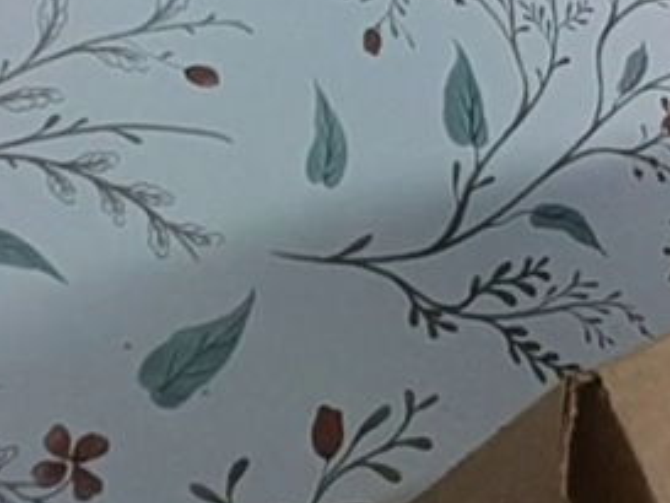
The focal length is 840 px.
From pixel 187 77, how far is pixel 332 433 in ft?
0.282

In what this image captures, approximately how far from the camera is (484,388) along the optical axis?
0.647 feet

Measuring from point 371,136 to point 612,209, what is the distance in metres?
0.079

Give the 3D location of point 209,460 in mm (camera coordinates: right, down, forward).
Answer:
(-25, 42, 164)

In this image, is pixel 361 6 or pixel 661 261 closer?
pixel 361 6

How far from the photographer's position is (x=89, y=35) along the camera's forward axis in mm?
179

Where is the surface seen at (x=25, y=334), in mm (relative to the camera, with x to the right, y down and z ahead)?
(-60, 17, 155)

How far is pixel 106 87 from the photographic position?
177 mm

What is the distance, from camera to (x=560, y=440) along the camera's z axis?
9.9 centimetres

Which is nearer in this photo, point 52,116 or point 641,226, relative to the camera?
point 52,116

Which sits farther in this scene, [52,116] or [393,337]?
[393,337]

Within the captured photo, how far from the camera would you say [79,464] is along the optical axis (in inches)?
6.02

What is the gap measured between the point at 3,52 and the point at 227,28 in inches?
2.15

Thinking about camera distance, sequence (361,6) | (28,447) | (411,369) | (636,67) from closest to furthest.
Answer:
(28,447)
(411,369)
(361,6)
(636,67)

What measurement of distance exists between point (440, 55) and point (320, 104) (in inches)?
1.70

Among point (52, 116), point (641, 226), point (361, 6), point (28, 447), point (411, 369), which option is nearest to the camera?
point (28, 447)

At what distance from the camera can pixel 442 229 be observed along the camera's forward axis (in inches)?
8.10

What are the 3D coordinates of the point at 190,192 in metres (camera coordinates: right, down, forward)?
(-0.031, -0.012, 0.179)

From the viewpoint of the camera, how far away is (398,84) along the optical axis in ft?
0.698

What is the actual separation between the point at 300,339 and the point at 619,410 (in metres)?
0.091

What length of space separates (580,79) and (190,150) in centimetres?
12.8

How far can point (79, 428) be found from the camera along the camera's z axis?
0.509 feet

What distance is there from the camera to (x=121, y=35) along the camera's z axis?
0.182m
